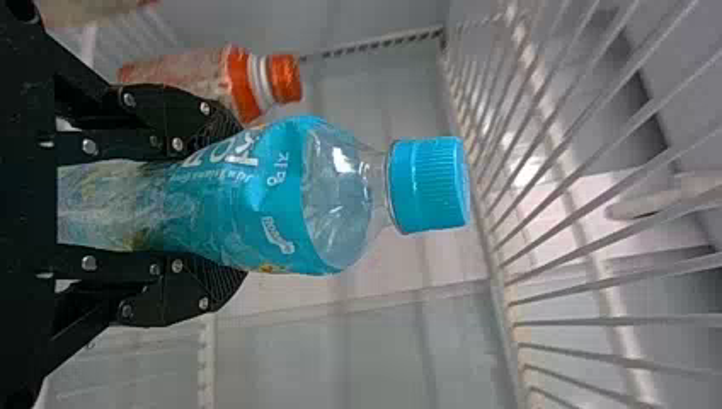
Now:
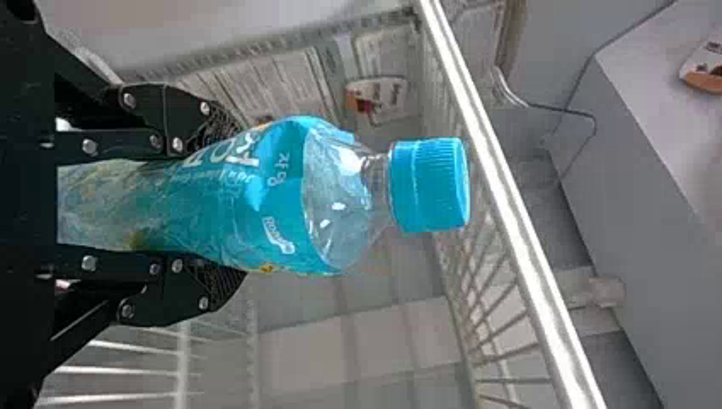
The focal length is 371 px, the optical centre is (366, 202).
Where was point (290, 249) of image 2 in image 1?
moved
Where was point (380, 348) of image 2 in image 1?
[381, 260]
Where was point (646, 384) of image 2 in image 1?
out of view
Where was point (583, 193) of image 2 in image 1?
[675, 57]
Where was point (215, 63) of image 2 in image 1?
out of view
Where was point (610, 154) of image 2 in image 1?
out of view
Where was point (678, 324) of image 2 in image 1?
out of view
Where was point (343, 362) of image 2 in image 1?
[331, 277]
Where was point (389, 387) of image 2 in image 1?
[391, 310]
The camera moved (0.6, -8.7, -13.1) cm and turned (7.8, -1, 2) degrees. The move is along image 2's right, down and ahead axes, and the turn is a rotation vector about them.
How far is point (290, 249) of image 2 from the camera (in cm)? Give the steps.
In image 1: it moved, so can't triangulate
Estimated depth ≈ 11.5 cm
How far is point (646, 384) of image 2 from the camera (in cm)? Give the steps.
In image 1: out of view, so can't triangulate
Estimated depth ≈ 44.1 cm
